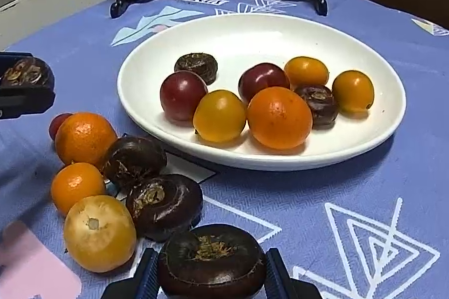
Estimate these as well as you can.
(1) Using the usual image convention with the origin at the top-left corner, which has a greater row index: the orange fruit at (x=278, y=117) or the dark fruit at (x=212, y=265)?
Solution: The dark fruit
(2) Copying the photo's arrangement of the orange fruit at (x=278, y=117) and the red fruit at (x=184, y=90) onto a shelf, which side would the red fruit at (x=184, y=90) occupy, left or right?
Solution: Left
